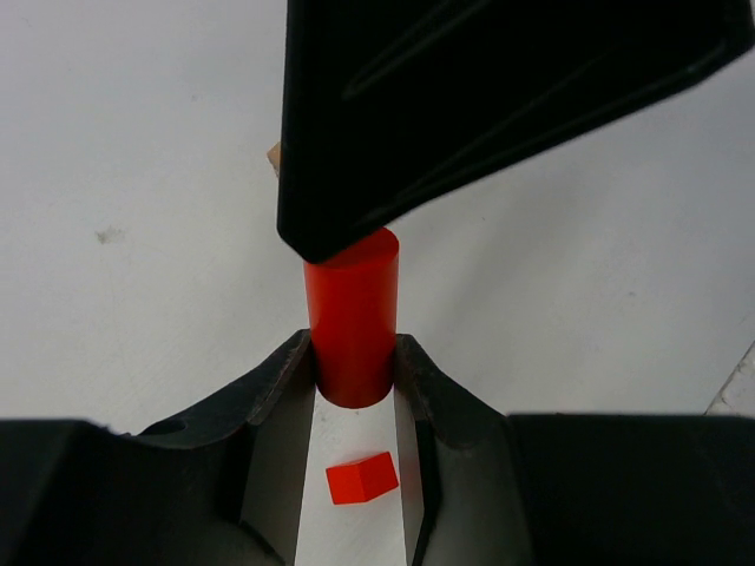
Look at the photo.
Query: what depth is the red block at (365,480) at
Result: 12.2 inches
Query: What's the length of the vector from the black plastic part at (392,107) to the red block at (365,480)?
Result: 11.2 inches
